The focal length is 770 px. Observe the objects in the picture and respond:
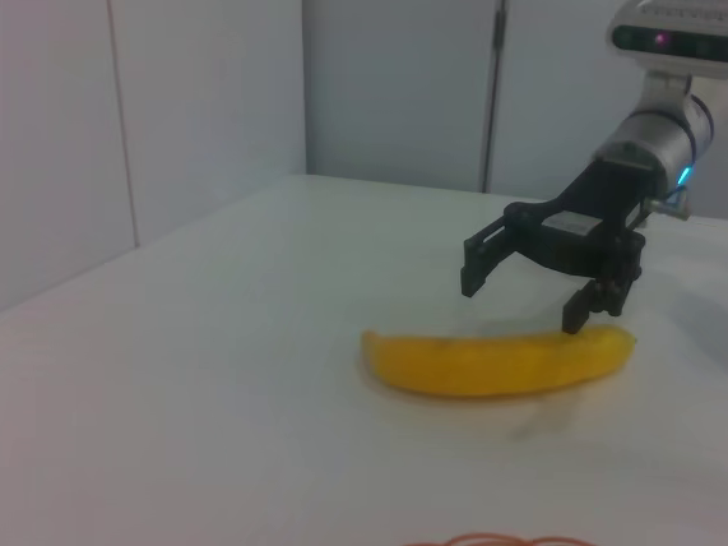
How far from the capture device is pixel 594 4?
0.857 metres

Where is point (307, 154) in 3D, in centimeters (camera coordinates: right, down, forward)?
(-7.5, -15.8, 103.8)

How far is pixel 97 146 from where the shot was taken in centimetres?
66.1

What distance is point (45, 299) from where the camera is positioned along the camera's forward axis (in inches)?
24.57

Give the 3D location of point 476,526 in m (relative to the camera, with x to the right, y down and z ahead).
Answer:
(0.054, 0.123, 0.379)

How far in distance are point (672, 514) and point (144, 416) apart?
0.297 m

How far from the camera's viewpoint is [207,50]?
784 millimetres

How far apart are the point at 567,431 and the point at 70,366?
324 mm

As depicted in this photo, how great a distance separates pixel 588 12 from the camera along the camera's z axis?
2.827 ft

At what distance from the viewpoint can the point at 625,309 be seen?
0.628 metres

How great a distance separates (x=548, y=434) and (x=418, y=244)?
1.119ft

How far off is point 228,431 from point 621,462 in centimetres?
22.1

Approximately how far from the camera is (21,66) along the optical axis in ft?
1.875

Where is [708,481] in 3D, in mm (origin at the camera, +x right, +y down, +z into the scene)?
(182, 111, 419)

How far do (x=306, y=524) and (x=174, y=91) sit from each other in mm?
498

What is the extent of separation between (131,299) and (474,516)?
1.174 ft

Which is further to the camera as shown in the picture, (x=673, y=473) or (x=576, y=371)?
(x=576, y=371)

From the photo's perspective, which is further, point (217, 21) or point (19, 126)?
point (217, 21)

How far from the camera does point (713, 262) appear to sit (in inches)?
28.90

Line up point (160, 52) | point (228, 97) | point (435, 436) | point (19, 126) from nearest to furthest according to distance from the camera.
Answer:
point (435, 436) → point (19, 126) → point (160, 52) → point (228, 97)

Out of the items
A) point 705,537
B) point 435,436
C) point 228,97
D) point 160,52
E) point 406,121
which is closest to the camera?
point 705,537

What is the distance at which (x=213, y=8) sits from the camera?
785 mm

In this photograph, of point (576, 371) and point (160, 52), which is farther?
point (160, 52)
